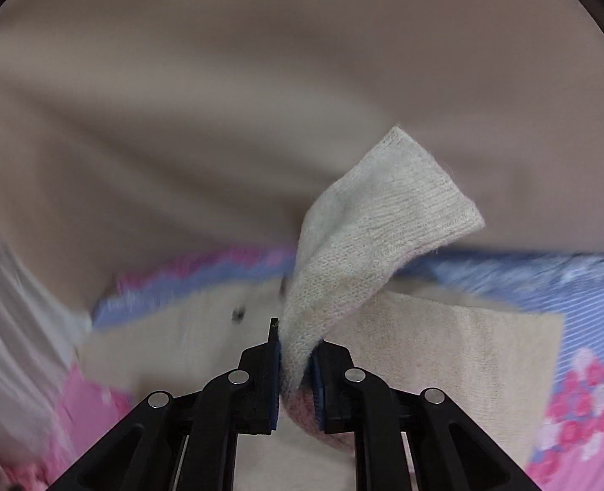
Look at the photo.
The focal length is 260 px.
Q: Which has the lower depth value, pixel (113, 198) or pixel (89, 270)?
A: Pixel (113, 198)
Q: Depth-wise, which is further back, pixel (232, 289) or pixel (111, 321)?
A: Pixel (111, 321)
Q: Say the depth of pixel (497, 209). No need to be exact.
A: Approx. 0.22 metres
